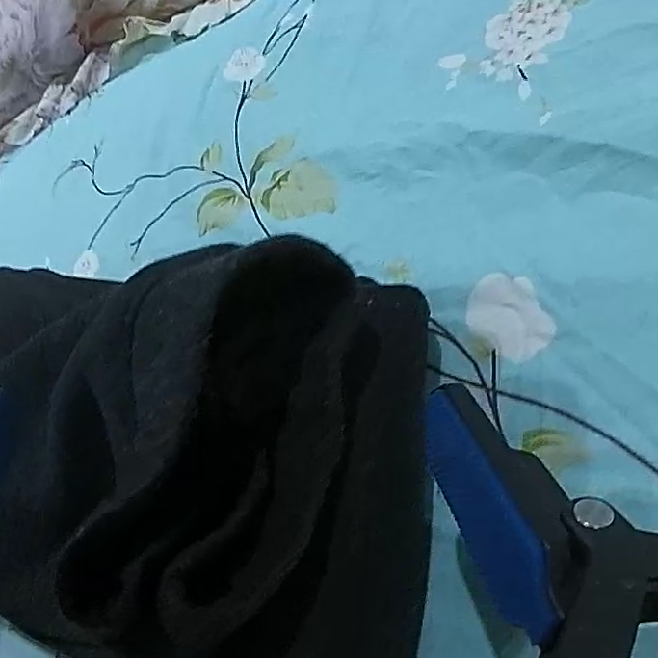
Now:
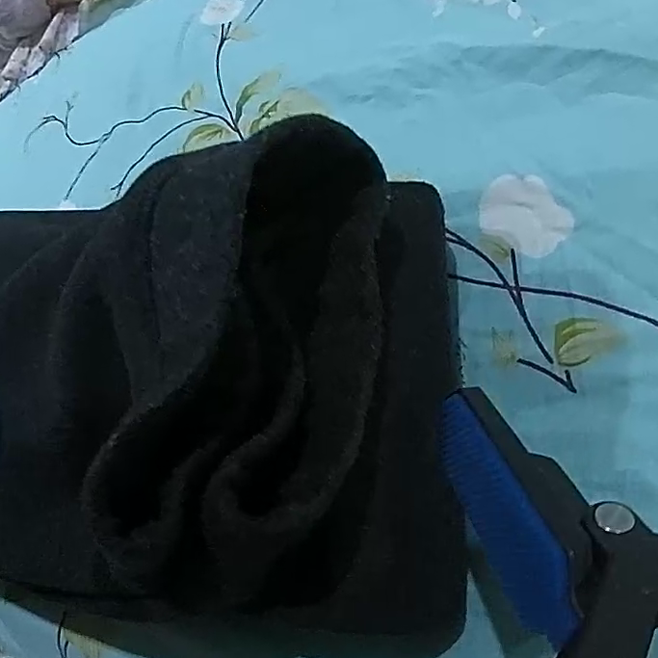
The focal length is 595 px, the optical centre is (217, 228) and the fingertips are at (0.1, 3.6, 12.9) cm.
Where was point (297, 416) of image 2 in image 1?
[254, 514]
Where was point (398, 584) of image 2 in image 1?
out of view
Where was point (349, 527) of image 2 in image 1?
[298, 612]
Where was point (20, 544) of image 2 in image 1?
[8, 594]
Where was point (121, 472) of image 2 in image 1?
[87, 556]
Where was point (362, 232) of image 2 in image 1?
[331, 348]
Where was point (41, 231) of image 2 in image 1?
[52, 301]
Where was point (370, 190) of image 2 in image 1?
[343, 304]
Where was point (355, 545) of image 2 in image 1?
[303, 628]
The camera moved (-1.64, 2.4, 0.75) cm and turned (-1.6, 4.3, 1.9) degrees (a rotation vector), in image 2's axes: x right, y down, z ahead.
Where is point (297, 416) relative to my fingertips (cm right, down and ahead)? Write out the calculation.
Same point in image 1: (254, 514)
Lens distortion: significant, but it mostly cancels in the depth
With the camera's turn undone = (254, 514) rotated by (1.6, -4.3, -1.9) degrees = (218, 493)
Parallax in x = 218 - 297 = -79 px
Pixels from centre = 218 - 217 = 1 px
Depth = (focal length * move right - pixels from centre * move ahead) / parallax = (595 * (-1.64) - 1 * 0.75) / (-79) = (-975.8 - 0.75) / (-79) = -976.55 / (-79) = 12.4 cm
Right of the camera ~ 1.7 cm
Down from the camera ~ 4.1 cm
From the fingertips = (right, down, depth) - fingertips = (1.7, 4.1, 12.4) - (0.1, 3.6, 12.9) = (1.6, 0.5, -0.5) cm
If I closed now, would that point be between the fingertips? yes
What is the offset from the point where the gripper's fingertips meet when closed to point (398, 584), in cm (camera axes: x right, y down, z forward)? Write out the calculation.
Same point in image 1: out of view, so can't triangulate
Depth by eye ~ 11.4 cm
Right of the camera ~ 4.2 cm
Down from the camera ~ 8.2 cm
From the fingertips = (right, down, depth) - fingertips = (4.2, 8.2, 11.4) - (0.1, 3.6, 12.9) = (4.1, 4.6, -1.5) cm
If I closed now, would that point be between the fingertips? no
